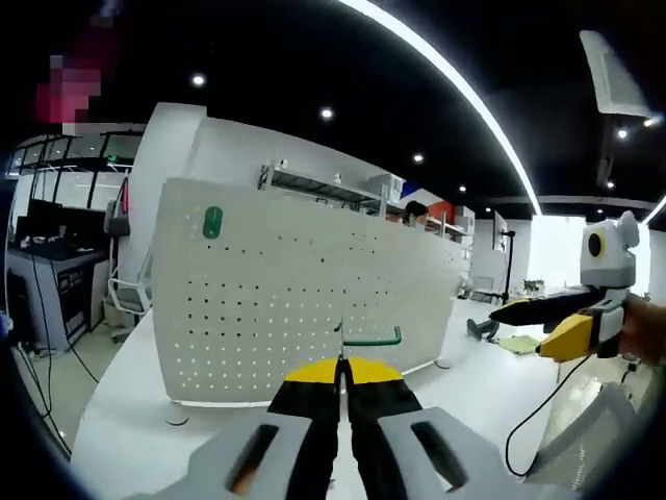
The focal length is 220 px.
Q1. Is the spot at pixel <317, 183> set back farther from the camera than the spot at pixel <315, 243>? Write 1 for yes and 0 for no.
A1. 1

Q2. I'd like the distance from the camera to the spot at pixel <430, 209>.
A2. 429cm

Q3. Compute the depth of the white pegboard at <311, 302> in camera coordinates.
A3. 36cm

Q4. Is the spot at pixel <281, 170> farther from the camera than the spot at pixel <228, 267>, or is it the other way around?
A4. The spot at pixel <281, 170>

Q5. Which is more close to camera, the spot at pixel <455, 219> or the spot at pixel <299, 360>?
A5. The spot at pixel <299, 360>

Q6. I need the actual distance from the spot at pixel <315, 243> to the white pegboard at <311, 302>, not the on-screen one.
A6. 10cm

